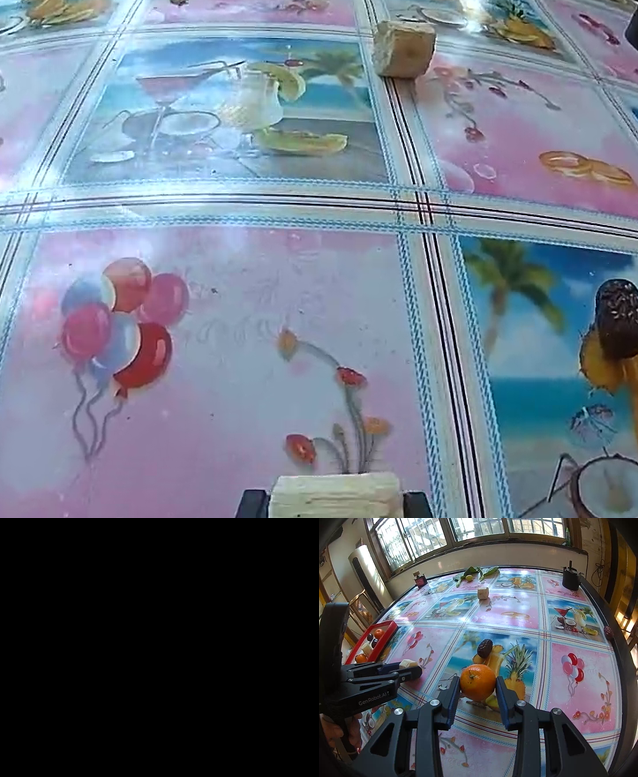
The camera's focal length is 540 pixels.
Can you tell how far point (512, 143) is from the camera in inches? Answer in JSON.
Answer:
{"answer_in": 9.1}
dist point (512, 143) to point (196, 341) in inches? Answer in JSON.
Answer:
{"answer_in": 6.5}
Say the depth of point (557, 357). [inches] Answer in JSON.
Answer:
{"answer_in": 6.3}
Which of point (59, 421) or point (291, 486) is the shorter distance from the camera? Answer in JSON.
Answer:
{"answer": "point (291, 486)"}
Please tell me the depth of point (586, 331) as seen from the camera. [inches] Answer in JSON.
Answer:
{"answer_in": 6.6}
